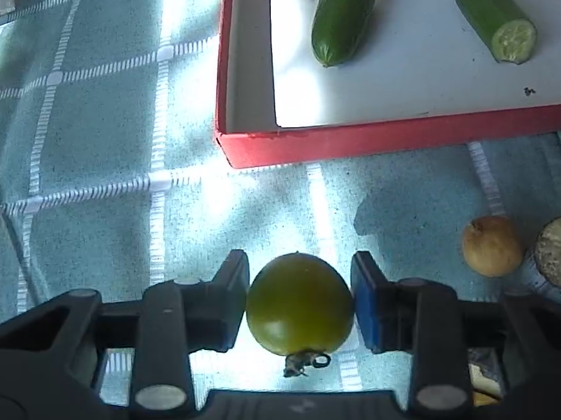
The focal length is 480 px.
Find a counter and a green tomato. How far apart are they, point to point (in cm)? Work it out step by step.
Counter: pixel (92, 135), depth ≈ 29.2 cm
Green tomato: pixel (300, 312), depth ≈ 13.0 cm
Difference in the image plane ≈ 14.5 cm
Depth difference = 29.2 - 13.0 = 16.2 cm
Distance = √(difference in the image plane² + depth difference²) = √(14.5² + 16.2²) = 21.7 cm
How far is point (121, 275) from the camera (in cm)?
23.5
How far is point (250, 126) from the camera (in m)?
0.276
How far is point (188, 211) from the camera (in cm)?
25.5
